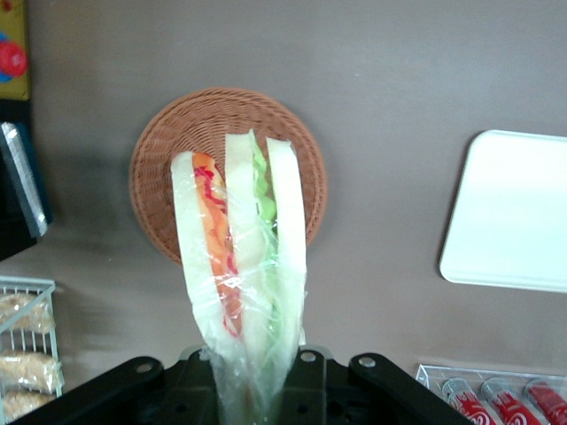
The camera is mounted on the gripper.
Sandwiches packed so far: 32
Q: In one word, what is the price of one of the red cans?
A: Unknown
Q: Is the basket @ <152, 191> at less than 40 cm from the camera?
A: no
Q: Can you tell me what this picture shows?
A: A black gripper is by a plastic-wrapped sandwich over a round wicker basket on a grey surface, with a white tray, red cans and a wire rack of wrapped food around it.
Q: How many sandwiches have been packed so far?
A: So far, 32 sandwiches have been packed.
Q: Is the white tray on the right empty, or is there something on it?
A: The white tray is empty.
